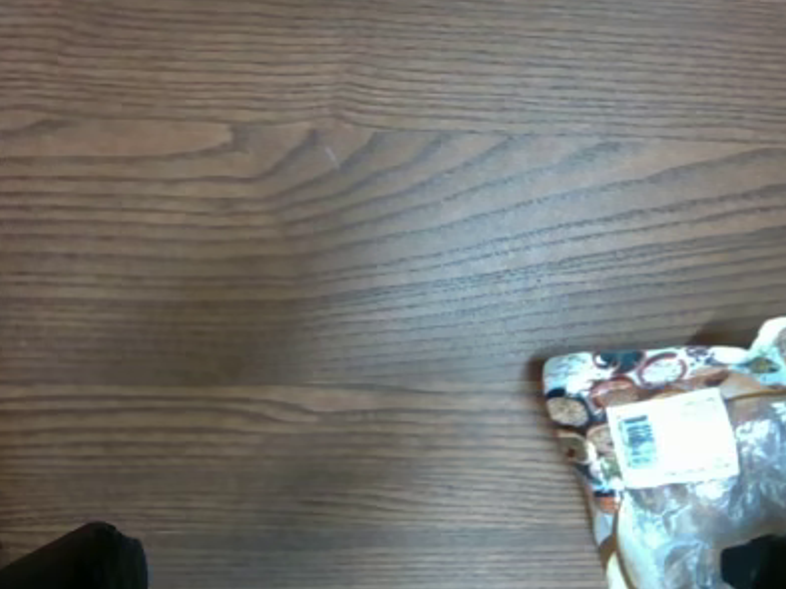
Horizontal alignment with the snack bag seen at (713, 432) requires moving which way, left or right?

right

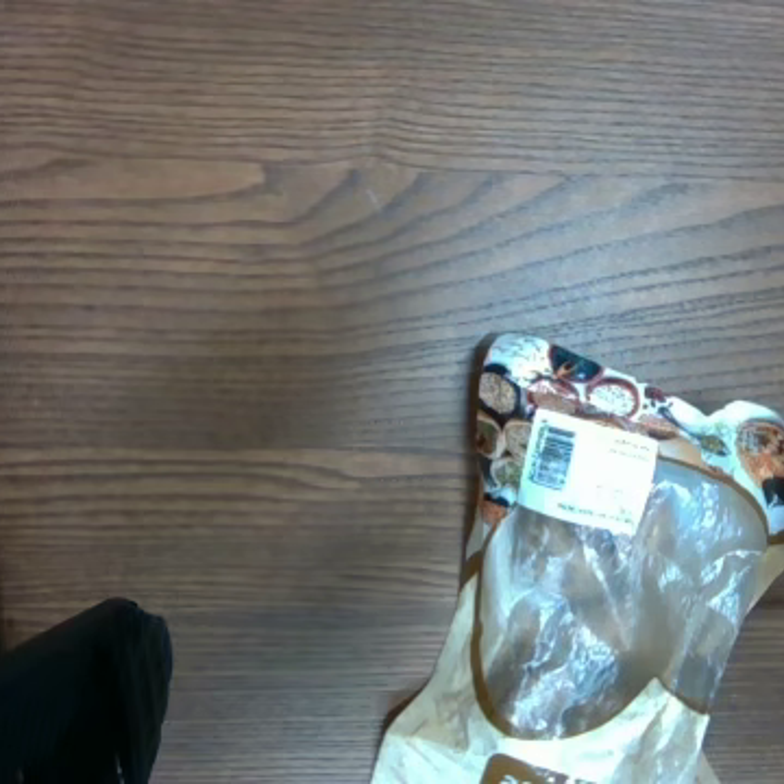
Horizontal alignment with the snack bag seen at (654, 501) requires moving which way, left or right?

right

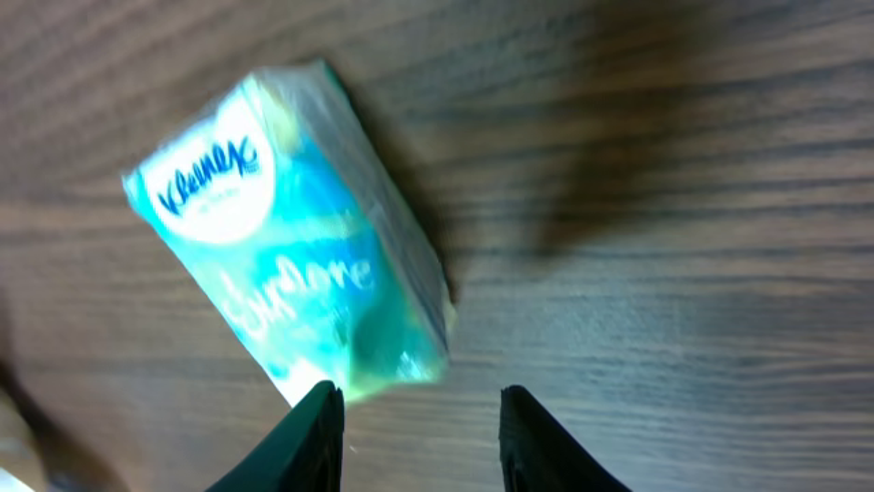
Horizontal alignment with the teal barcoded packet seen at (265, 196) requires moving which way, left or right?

left

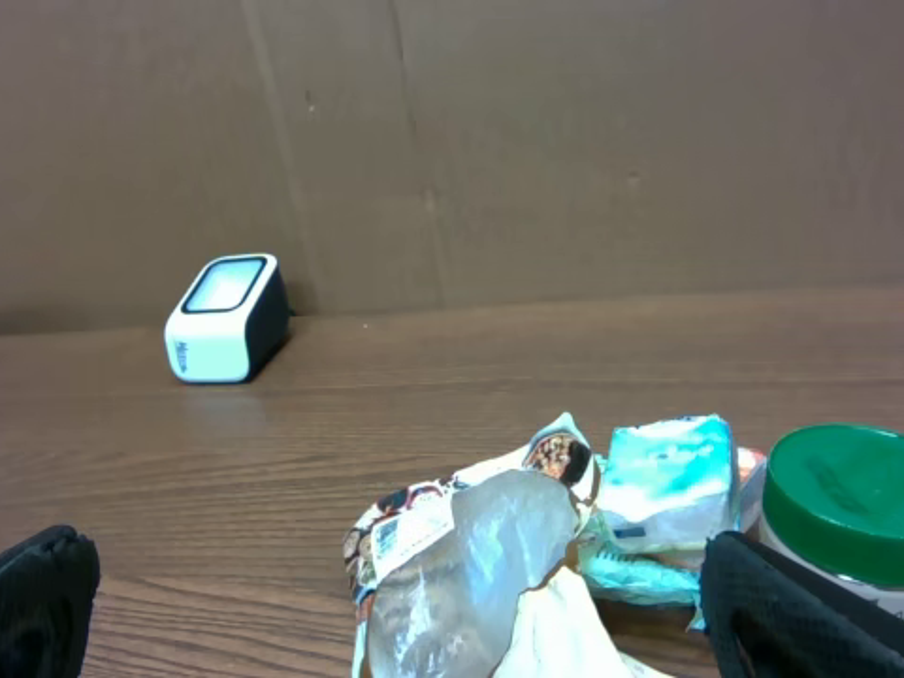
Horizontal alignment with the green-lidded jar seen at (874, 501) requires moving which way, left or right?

right

